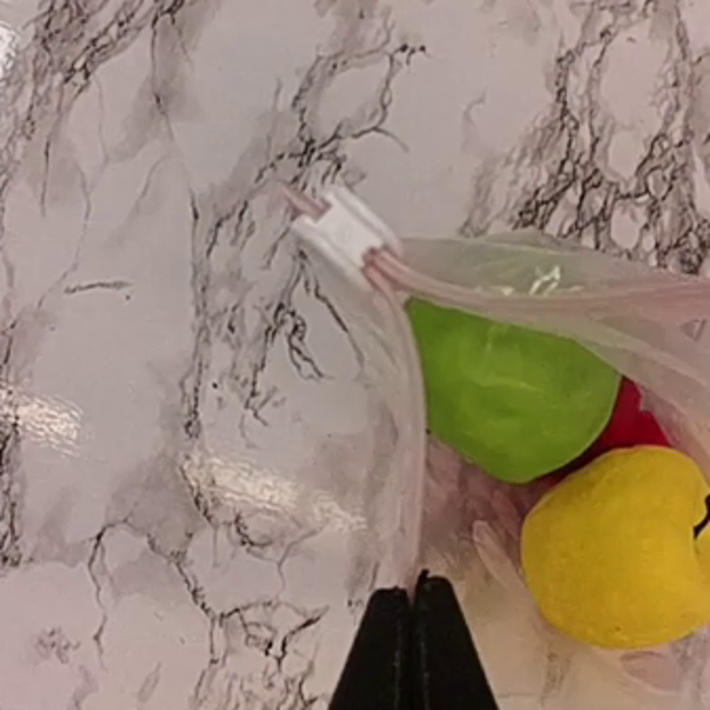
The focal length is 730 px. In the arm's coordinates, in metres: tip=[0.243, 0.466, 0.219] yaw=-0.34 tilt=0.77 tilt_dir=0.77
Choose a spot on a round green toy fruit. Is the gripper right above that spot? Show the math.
Round green toy fruit: pixel (521, 397)
Spot straight below the gripper: (194, 480)
Error right in the image ≈ 0.082 m
Error up in the image ≈ 0.032 m
Image right, in the arm's axes = (cos(yaw), sin(yaw)) = (cos(-0.34), sin(-0.34)) = (0.943, -0.333)
Image up, in the arm's axes = (-sin(yaw), cos(yaw)) = (0.333, 0.943)
Move = error right × image right + error up × image up = 0.082 × (0.943, -0.333) + 0.032 × (0.333, 0.943) = (0.088, 0.003) m
New position = tip + move = (0.243, 0.466) + (0.088, 0.003) = (0.331, 0.469) m
Distance to move = √(0.088² + 0.003²) = 0.088 m
Lined up (within 0.02 m)? 0.088 ≥ 0.02, so no
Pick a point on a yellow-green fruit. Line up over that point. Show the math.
Yellow-green fruit: pixel (624, 540)
Spot straight below the gripper: (194, 480)
Error right in the image ≈ 0.117 m
Error up in the image ≈ -0.016 m
Image right, in the arm's axes = (cos(yaw), sin(yaw)) = (cos(-0.34), sin(-0.34)) = (0.943, -0.333)
Image up, in the arm's axes = (-sin(yaw), cos(yaw)) = (0.333, 0.943)
Move = error right × image right + error up × image up = 0.117 × (0.943, -0.333) + (-0.016) × (0.333, 0.943) = (0.105, -0.054) m
New position = tip + move = (0.243, 0.466) + (0.105, -0.054) = (0.348, 0.412) m
Distance to move = √(0.105² + (-0.054)²) = 0.118 m
Already lined up (within 0.02 m)? 0.118 ≥ 0.02, so no
